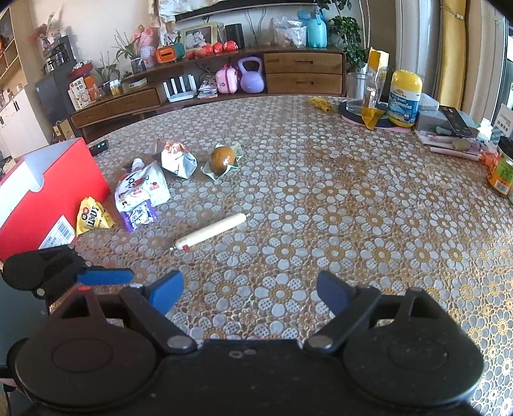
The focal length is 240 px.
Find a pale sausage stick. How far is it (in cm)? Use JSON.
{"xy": [212, 232], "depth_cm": 24.8}
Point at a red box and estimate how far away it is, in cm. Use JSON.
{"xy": [55, 189], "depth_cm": 23.6}
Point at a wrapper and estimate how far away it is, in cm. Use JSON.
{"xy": [223, 157], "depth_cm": 30.9}
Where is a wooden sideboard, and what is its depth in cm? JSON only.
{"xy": [300, 72], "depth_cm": 130.0}
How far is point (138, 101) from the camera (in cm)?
162.6
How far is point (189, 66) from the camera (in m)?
1.569
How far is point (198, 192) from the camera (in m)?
0.309
